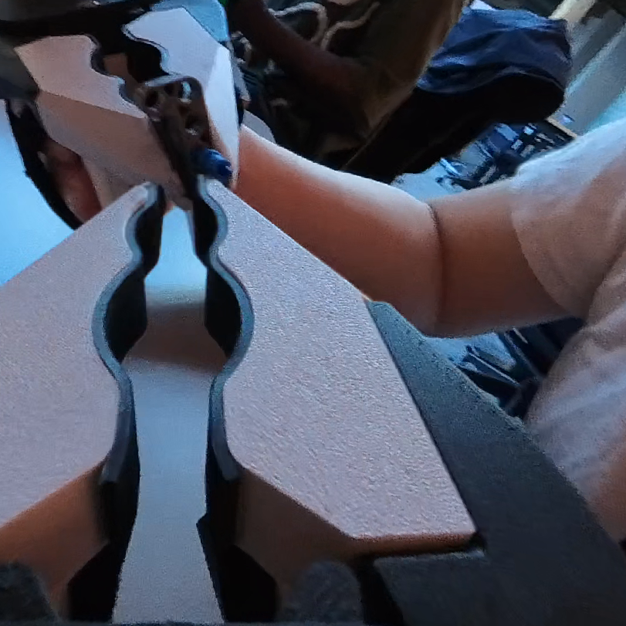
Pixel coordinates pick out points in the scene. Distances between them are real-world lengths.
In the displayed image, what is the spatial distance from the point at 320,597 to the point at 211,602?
18.7 centimetres

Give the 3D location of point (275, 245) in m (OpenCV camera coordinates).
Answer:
(-0.008, -0.013, 0.109)

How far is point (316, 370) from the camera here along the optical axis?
8.7 cm

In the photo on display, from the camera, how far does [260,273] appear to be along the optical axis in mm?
102

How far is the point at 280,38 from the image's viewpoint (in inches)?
44.05

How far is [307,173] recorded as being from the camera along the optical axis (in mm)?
390

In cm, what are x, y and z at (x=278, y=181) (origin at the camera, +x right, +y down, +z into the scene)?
(-2.5, -8.3, 37.4)

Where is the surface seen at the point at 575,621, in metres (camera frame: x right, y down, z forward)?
(0.022, 0.027, 0.067)

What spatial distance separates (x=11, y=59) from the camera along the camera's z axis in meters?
0.186

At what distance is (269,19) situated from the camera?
1.078 m

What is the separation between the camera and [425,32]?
3.642ft

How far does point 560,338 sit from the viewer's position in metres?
1.722

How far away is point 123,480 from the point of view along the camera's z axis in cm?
7.3
